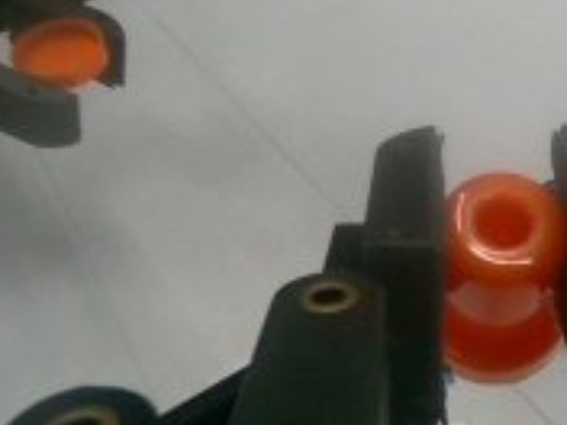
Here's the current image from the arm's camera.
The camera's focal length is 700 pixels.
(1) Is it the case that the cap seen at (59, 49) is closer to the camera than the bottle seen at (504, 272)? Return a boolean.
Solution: False
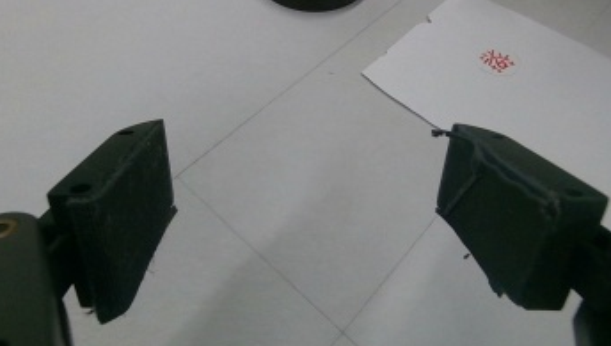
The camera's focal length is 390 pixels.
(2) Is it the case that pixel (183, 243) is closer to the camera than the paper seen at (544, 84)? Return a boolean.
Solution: True
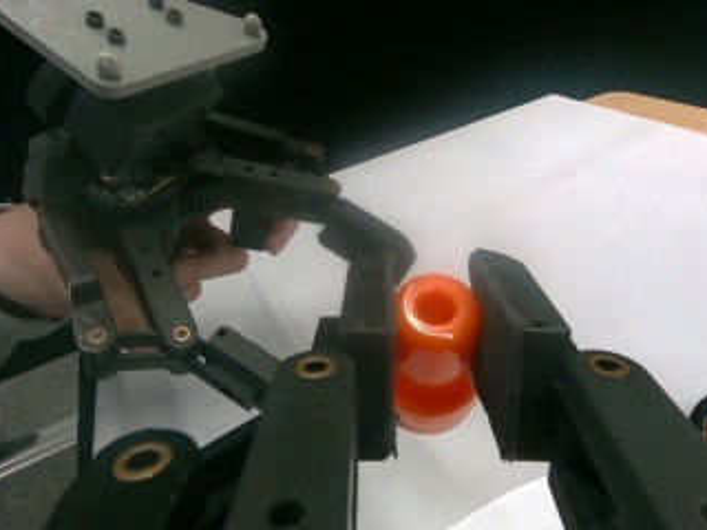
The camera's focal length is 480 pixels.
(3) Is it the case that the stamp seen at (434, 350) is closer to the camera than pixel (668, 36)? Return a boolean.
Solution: True
